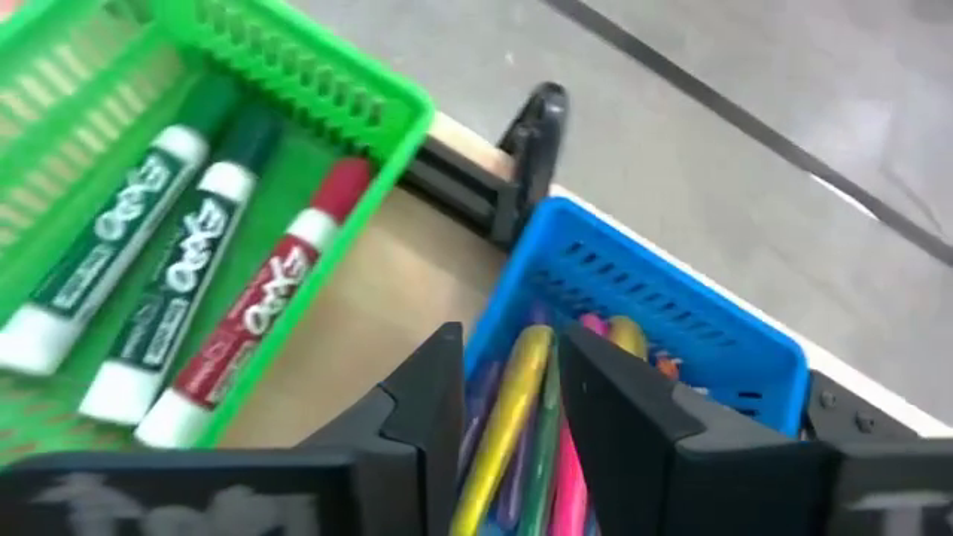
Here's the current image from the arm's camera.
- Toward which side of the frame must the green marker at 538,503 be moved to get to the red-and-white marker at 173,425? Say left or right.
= left
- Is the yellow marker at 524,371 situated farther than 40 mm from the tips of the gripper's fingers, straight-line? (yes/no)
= Yes
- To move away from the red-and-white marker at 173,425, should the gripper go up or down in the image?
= up
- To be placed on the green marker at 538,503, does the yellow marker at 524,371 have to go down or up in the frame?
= down
